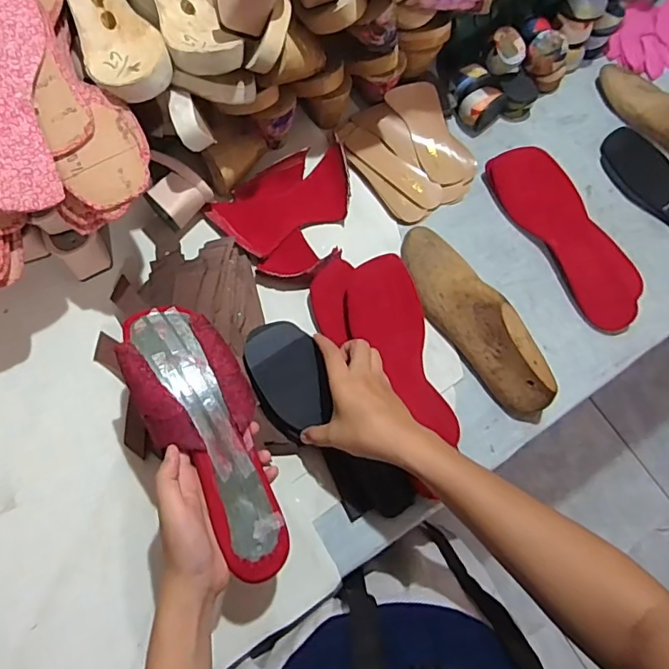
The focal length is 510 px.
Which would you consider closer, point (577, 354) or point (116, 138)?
point (116, 138)

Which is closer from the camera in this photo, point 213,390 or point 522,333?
point 213,390

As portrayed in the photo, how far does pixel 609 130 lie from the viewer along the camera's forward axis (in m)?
0.73

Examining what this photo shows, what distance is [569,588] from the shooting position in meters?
0.40

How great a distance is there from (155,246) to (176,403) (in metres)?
0.25

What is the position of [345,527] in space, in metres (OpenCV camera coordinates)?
(0.008, 0.182, 0.542)

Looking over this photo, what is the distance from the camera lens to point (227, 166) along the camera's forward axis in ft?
1.94

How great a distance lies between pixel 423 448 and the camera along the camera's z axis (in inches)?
17.88

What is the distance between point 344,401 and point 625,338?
369 millimetres

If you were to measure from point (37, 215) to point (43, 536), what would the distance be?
1.035 ft

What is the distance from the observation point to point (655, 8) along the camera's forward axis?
2.633 ft

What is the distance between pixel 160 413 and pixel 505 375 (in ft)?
1.16

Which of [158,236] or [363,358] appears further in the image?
[158,236]

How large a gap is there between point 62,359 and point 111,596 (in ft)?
0.79

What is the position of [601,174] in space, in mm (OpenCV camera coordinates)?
(368, -228, 707)

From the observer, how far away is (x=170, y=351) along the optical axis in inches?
17.77

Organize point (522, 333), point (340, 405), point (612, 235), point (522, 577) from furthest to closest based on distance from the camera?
point (612, 235) > point (522, 333) > point (340, 405) > point (522, 577)

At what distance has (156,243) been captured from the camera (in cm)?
60.4

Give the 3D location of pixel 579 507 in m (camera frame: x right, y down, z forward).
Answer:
(0.615, 0.419, 1.445)

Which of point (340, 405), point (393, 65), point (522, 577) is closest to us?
point (522, 577)

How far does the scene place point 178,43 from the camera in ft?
1.53

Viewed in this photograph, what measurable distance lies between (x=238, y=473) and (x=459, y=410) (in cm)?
25.6

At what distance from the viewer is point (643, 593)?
1.264 ft
